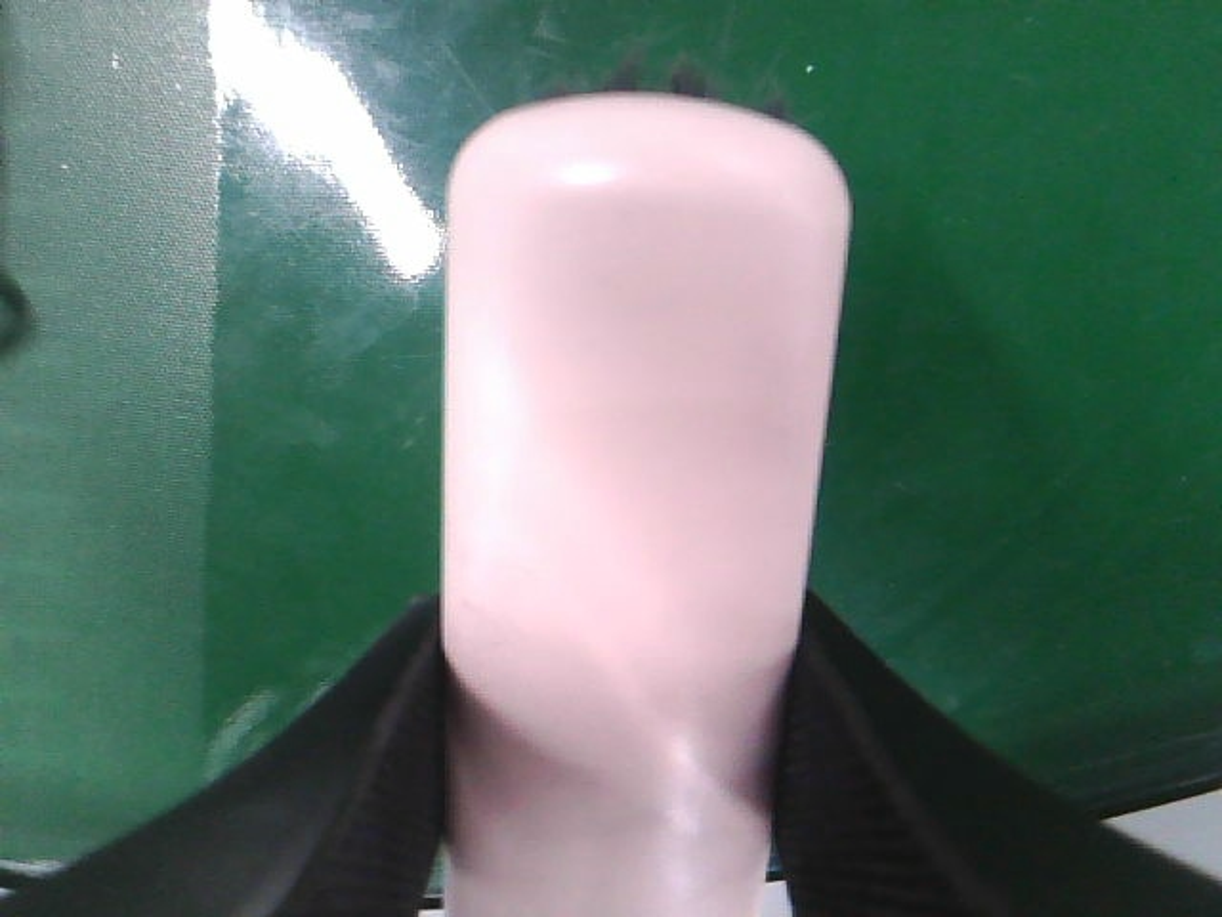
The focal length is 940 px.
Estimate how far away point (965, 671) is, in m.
0.262
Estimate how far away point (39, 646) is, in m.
0.269
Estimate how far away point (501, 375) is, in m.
0.100
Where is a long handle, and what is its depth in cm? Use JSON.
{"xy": [646, 243], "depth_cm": 9.3}
